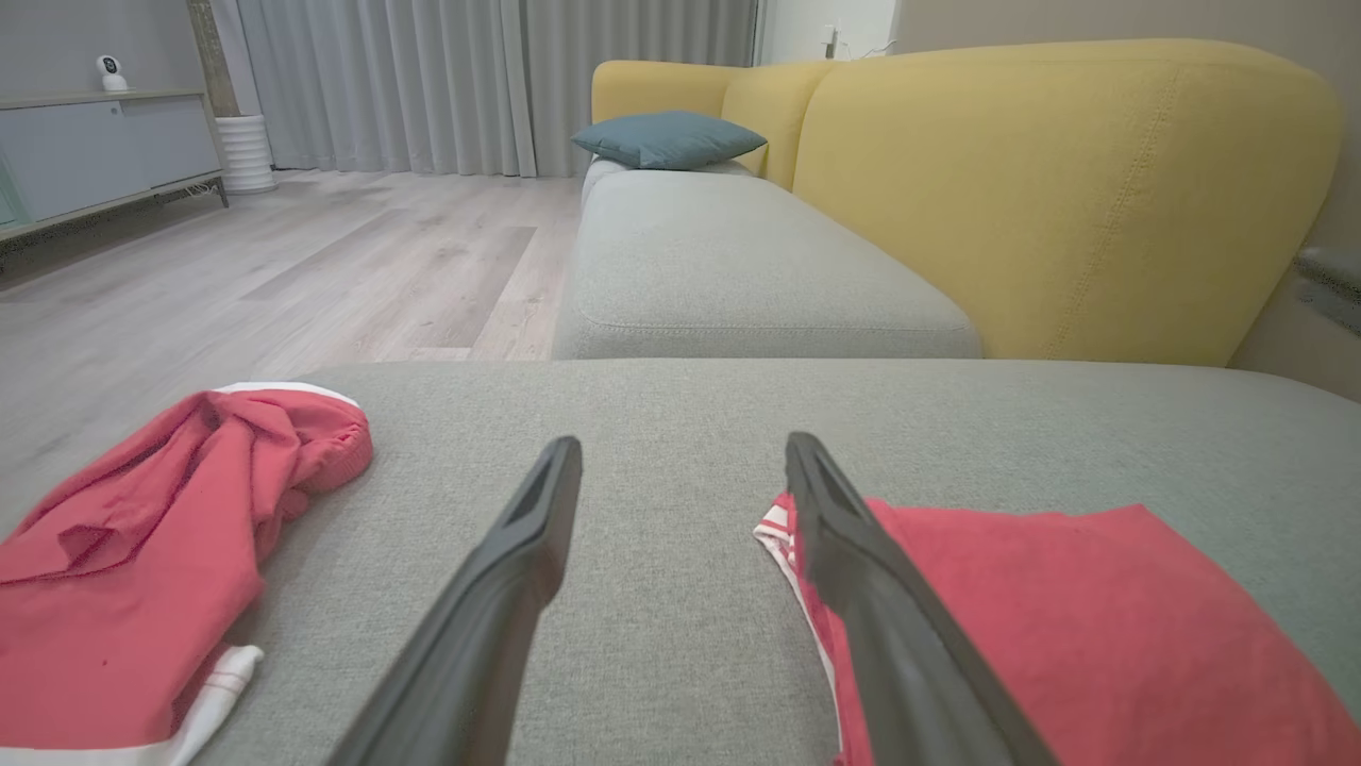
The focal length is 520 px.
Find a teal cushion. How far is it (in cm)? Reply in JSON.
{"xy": [668, 139], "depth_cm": 157.3}
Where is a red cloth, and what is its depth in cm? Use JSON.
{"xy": [134, 551], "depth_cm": 21.7}
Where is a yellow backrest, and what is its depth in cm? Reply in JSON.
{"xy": [1085, 179], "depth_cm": 57.6}
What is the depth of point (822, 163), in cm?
133.0
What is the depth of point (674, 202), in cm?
107.9
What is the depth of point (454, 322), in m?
1.38
